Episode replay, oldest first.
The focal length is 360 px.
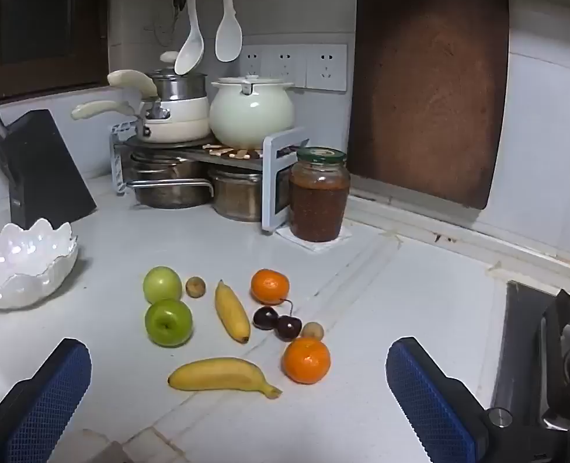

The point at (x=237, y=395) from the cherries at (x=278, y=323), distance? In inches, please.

3.9 in.

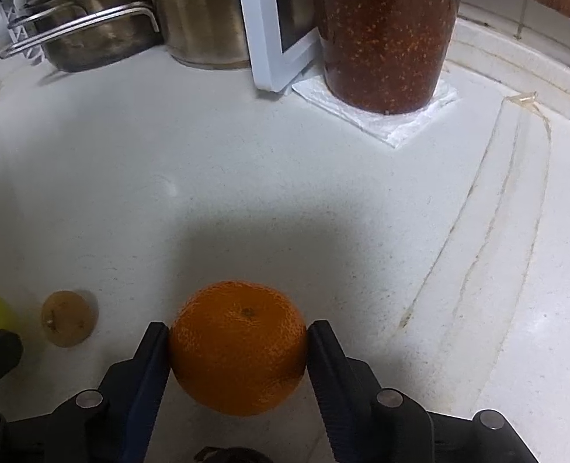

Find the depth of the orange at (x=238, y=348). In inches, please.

3.9 in.

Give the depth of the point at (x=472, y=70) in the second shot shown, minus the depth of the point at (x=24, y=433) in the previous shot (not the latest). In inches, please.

9.1 in.

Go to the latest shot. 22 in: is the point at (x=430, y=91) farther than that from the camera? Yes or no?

No.

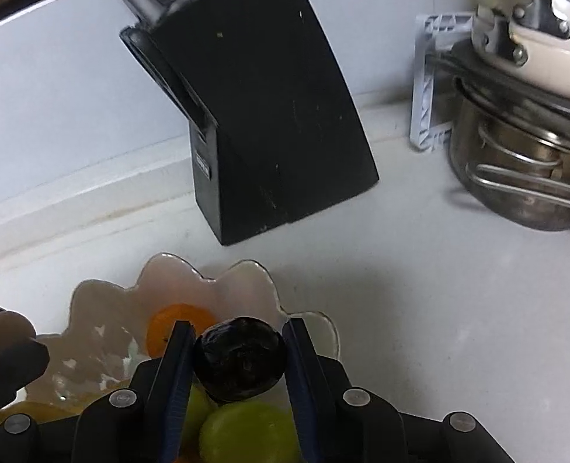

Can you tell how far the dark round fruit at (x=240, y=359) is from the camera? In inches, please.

4.0 in.

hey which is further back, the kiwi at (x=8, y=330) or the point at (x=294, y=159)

The point at (x=294, y=159).

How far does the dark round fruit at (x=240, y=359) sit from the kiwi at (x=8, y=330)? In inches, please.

3.9 in.

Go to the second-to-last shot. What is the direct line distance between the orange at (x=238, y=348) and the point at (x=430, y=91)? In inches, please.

8.6 in.

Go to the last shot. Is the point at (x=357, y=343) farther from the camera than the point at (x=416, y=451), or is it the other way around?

The point at (x=357, y=343).

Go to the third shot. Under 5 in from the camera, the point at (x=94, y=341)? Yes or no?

No.

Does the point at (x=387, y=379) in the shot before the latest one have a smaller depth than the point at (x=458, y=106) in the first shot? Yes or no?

Yes.

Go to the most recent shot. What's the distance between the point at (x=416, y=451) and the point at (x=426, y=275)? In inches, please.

8.9 in.

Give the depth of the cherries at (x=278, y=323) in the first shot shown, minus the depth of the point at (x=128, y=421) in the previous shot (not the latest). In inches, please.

12.4 in.

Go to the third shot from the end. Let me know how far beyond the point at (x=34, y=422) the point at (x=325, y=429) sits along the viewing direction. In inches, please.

8.6 in.

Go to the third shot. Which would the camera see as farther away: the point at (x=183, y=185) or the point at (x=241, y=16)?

The point at (x=183, y=185).

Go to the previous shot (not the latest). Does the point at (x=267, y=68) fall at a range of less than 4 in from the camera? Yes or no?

No.

